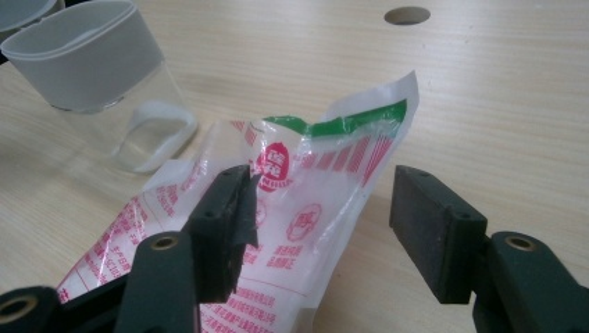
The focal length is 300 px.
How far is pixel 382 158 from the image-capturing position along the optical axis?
12.3cm

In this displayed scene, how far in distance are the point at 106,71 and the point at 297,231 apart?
0.15 m

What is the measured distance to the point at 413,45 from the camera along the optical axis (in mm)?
298

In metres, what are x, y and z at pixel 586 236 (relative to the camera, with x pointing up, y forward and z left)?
(-0.036, 0.153, -0.149)

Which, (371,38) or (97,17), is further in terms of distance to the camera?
(371,38)

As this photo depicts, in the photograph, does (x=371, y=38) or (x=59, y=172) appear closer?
(x=59, y=172)

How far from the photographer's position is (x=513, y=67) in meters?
0.25

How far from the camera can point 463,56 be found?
10.69 inches

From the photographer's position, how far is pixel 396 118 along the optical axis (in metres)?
0.14

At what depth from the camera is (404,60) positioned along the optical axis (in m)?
0.28

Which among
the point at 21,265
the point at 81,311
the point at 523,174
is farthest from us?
the point at 21,265

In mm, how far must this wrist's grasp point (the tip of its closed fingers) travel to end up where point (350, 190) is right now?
21

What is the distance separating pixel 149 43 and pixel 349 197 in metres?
0.17

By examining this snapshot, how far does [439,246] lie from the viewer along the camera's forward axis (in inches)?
2.93

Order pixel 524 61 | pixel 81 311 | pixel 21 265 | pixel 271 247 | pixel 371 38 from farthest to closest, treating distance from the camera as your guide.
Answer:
1. pixel 371 38
2. pixel 524 61
3. pixel 21 265
4. pixel 271 247
5. pixel 81 311

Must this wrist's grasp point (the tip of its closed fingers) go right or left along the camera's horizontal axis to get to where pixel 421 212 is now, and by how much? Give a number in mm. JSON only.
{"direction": "right", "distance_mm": 27}

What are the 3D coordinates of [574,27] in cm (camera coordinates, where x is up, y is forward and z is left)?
(12.5, 27.1, -25.2)

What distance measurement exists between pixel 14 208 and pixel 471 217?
0.32 meters

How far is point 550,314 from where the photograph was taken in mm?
48

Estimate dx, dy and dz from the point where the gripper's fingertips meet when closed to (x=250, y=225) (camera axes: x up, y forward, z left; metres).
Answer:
(-0.010, -0.027, 0.021)

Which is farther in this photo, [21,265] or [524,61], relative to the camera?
[524,61]

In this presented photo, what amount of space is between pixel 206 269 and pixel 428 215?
5.8 cm

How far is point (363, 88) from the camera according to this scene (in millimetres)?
265

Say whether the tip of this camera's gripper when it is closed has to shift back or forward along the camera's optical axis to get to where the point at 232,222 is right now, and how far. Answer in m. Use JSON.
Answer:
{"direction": "back", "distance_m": 0.038}

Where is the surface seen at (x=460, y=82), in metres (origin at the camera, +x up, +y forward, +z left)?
(0.069, 0.247, -0.137)

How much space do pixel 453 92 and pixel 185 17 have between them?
0.41 m

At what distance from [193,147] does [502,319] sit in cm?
23.0
